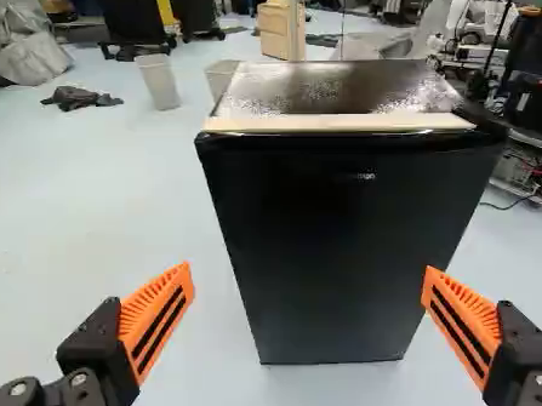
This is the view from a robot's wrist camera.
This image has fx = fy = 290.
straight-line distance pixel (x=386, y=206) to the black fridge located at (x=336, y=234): 11 cm
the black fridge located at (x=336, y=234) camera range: 54 cm
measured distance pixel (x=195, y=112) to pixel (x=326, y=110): 243 cm
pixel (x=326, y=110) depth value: 50 cm
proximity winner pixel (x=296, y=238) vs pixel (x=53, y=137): Pixel (x=296, y=238)
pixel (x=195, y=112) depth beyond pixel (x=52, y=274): 134 cm
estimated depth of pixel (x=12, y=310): 124 cm
